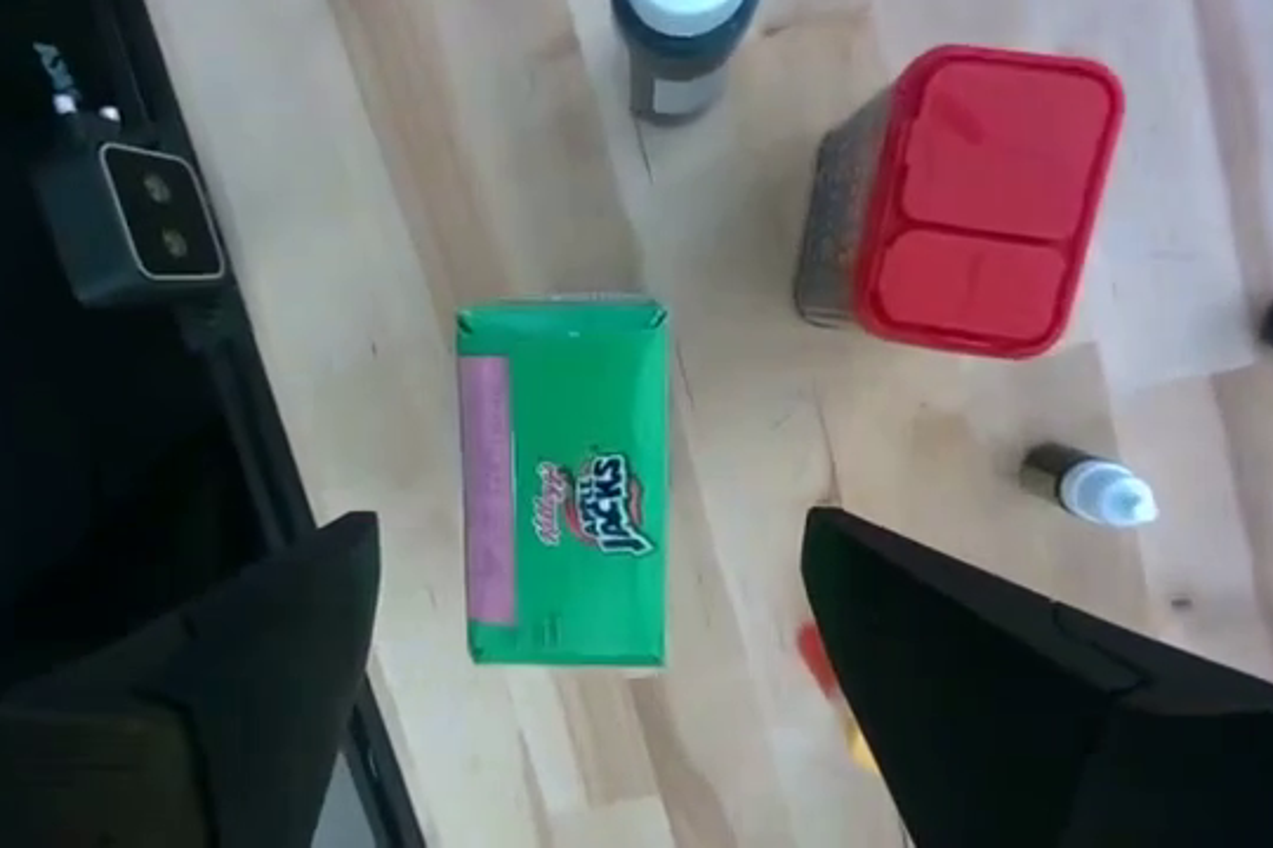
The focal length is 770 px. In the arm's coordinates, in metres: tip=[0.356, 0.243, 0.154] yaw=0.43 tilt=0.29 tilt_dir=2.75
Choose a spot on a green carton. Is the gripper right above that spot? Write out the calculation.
Green carton: pixel (564, 479)
Where the gripper would land: (630, 494)
Gap right in the image ≈ -0.013 m
Gap up in the image ≈ 0.003 m
Image right, in the arm's axes = (cos(yaw), sin(yaw)) = (cos(0.43), sin(0.43)) = (0.909, 0.417)
Image up, in the arm's axes = (-sin(yaw), cos(yaw)) = (-0.417, 0.909)
Move = gap right × image right + gap up × image up = -0.013 × (0.909, 0.417) + 0.003 × (-0.417, 0.909) = (-0.013, -0.003) m
New position = tip + move = (0.356, 0.243) + (-0.013, -0.003) = (0.343, 0.240) m
Distance to move = √((-0.013)² + (-0.003)²) = 0.013 m
Lined up (within 0.02 m)? 0.013 < 0.02, so yes
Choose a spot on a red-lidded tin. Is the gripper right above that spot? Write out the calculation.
Red-lidded tin: pixel (960, 199)
Where the gripper would land: (630, 494)
Gap right in the image ≈ 0.068 m
Gap up in the image ≈ 0.060 m
Image right, in the arm's axes = (cos(yaw), sin(yaw)) = (cos(0.43), sin(0.43)) = (0.909, 0.417)
Image up, in the arm's axes = (-sin(yaw), cos(yaw)) = (-0.417, 0.909)
Move = gap right × image right + gap up × image up = 0.068 × (0.909, 0.417) + 0.060 × (-0.417, 0.909) = (0.037, 0.083) m
New position = tip + move = (0.356, 0.243) + (0.037, 0.083) = (0.393, 0.326) m
Distance to move = √(0.037² + 0.083²) = 0.091 m
Lined up (within 0.02 m)? 0.091 ≥ 0.02, so no
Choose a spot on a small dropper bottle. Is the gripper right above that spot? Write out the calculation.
Small dropper bottle: pixel (1090, 486)
Where the gripper would land: (630, 494)
Gap right in the image ≈ 0.125 m
Gap up in the image ≈ -0.015 m
Image right, in the arm's axes = (cos(yaw), sin(yaw)) = (cos(0.43), sin(0.43)) = (0.909, 0.417)
Image up, in the arm's axes = (-sin(yaw), cos(yaw)) = (-0.417, 0.909)
Move = gap right × image right + gap up × image up = 0.125 × (0.909, 0.417) + (-0.015) × (-0.417, 0.909) = (0.120, 0.038) m
New position = tip + move = (0.356, 0.243) + (0.120, 0.038) = (0.476, 0.281) m
Distance to move = √(0.120² + 0.038²) = 0.126 m
Lined up (within 0.02 m)? 0.126 ≥ 0.02, so no
